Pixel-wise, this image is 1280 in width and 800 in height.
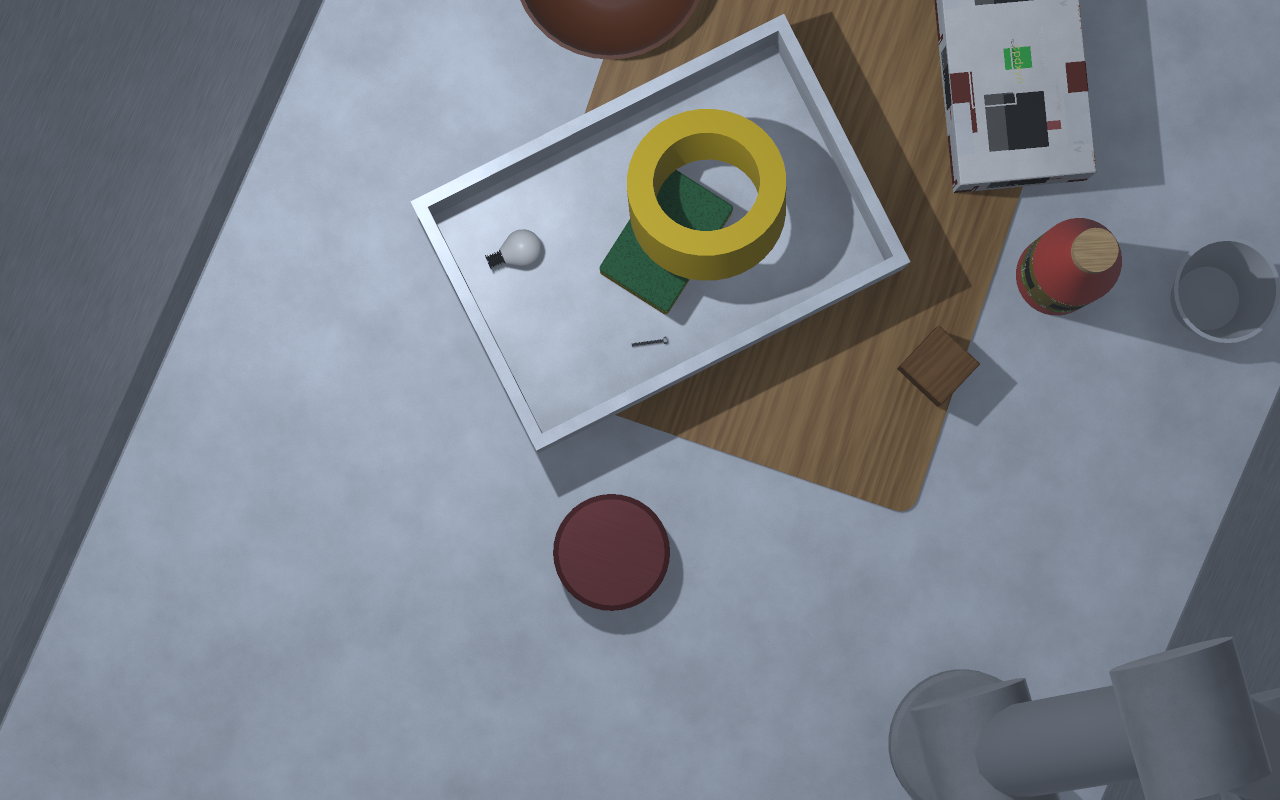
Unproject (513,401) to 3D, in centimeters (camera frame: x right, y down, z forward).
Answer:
(-9.0, 0.1, 261.3)

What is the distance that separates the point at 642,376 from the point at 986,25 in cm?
35.8

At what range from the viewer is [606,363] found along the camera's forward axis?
2686 millimetres

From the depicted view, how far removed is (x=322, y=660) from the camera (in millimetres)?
2683

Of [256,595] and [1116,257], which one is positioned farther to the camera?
[256,595]

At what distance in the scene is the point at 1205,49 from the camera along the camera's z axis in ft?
8.87

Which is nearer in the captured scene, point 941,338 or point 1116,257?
point 1116,257

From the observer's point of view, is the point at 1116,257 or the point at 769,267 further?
the point at 769,267

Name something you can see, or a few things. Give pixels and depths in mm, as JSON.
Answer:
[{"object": "can", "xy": [611, 552], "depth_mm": 2651}]

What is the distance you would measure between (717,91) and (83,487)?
3.135 feet

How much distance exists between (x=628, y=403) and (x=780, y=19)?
29.7cm

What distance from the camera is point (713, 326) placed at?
2687mm

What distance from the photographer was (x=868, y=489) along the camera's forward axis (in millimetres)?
2686

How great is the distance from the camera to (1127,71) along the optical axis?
2.70 m

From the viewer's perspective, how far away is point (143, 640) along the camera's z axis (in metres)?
2.68

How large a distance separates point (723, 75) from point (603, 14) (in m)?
0.10

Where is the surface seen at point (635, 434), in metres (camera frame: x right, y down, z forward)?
(-0.003, 0.025, 2.690)

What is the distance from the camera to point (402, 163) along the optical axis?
2697 millimetres
